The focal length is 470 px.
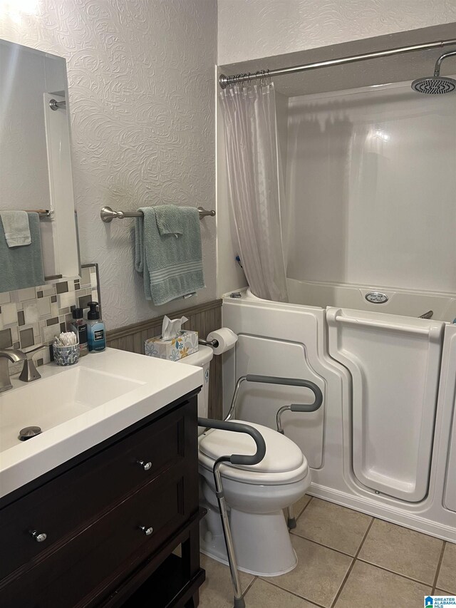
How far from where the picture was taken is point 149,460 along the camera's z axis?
1.31 meters

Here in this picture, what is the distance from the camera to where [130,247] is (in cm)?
184

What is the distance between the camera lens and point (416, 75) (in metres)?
2.39

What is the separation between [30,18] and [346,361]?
5.58 ft

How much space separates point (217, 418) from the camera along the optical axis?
8.13 feet

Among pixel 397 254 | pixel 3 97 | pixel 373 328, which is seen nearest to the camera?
pixel 3 97

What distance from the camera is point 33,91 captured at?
1396 mm

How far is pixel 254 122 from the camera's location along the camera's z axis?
2215 mm

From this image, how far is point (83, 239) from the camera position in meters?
1.65

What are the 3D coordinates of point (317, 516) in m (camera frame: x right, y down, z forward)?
(0.40, 0.95, 2.09)

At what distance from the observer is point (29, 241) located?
143cm

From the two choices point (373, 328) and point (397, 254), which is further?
point (397, 254)

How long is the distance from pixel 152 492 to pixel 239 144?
162 centimetres

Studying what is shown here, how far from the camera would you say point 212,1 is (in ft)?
7.05

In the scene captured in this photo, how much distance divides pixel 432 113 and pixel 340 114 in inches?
19.8

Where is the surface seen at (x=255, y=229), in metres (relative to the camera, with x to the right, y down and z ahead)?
(0.14, -0.37, 2.32)

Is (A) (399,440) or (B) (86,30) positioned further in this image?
(A) (399,440)

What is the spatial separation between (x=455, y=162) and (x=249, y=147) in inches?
44.5

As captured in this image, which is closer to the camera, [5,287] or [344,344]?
[5,287]

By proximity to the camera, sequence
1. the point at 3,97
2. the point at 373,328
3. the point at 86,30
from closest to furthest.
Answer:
the point at 3,97
the point at 86,30
the point at 373,328

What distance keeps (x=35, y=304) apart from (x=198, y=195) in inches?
38.4

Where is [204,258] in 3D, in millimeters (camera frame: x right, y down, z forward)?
(-112, -220, 2264)

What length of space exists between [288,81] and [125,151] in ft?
3.71
